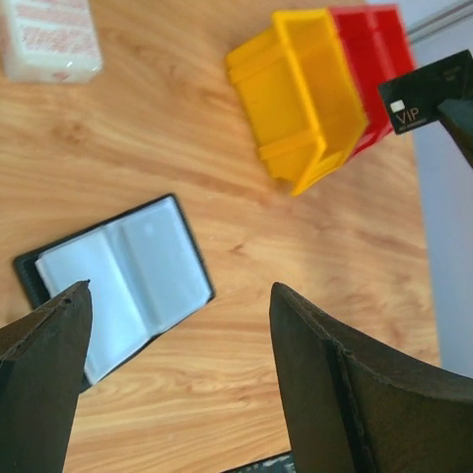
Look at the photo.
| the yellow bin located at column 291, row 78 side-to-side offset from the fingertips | Right by 4 inches |
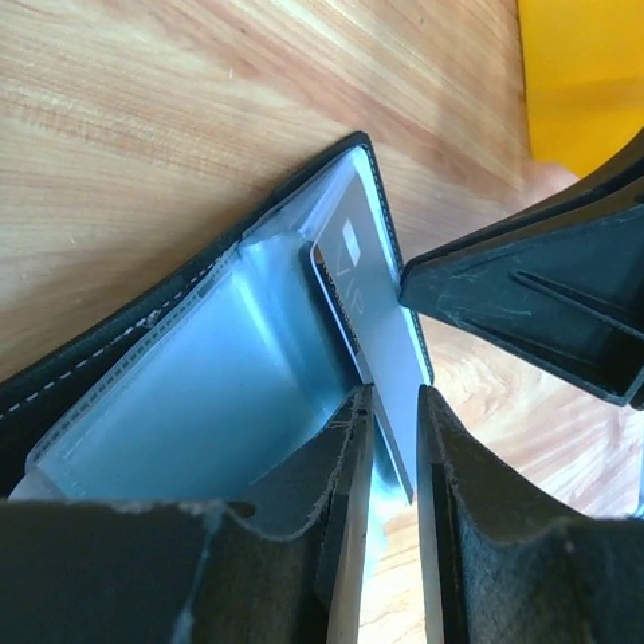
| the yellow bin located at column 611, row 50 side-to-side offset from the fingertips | Right by 4 inches |
